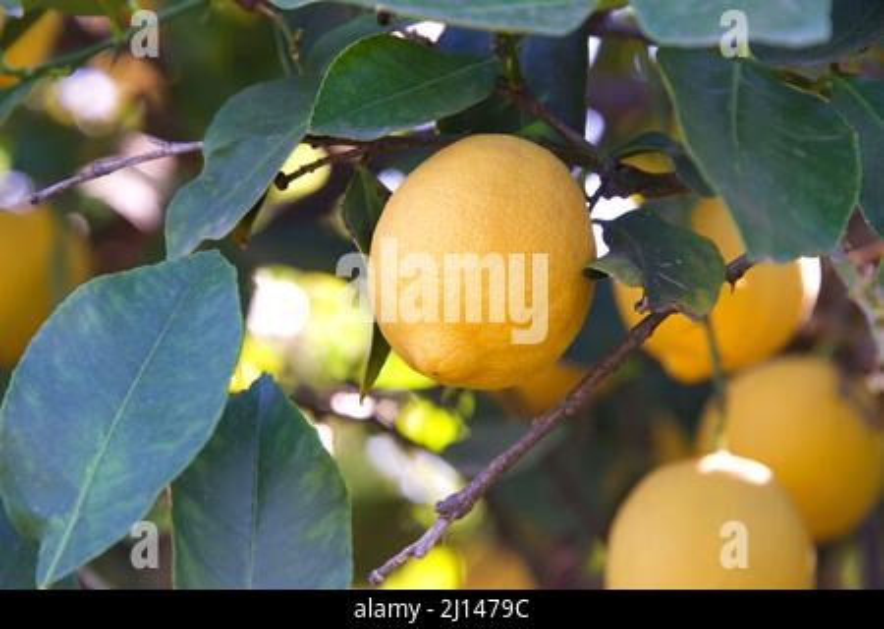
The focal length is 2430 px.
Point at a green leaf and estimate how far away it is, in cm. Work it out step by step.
Position in the image: (362, 232)
Opposite edges: (362, 168), (370, 390)
Size in pixels = √((370 − 362)² + (390 − 168)²) = 222 px
Actual size ≈ 7.3 cm
Depth = focal length × actual size ÷ size in pixels = 2430 × 7.3 ÷ 222 = 79.9 cm
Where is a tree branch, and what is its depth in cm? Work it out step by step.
Position in the image: (535, 437)
Opposite edges: (374, 582), (743, 256)
Size in pixels = √((743 − 374)² + (582 − 256)²) = 492 px
Actual size ≈ 15.3 cm
Depth = focal length × actual size ÷ size in pixels = 2430 × 15.3 ÷ 492 = 75.6 cm
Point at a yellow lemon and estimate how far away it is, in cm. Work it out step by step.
Position in the image: (484, 262)
Opposite edges: (452, 384), (513, 138)
Size in pixels = √((513 − 452)² + (384 − 138)²) = 253 px
Actual size ≈ 7.6 cm
Depth = focal length × actual size ÷ size in pixels = 2430 × 7.6 ÷ 253 = 73.0 cm
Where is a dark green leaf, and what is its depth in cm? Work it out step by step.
Position in the image: (262, 504)
Opposite edges: (260, 588), (266, 376)
Size in pixels = √((266 − 260)² + (588 − 376)²) = 212 px
Actual size ≈ 6.1 cm
Depth = focal length × actual size ÷ size in pixels = 2430 × 6.1 ÷ 212 = 69.9 cm
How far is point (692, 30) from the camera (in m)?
0.624
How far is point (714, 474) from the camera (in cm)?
92.7
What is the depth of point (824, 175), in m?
0.694
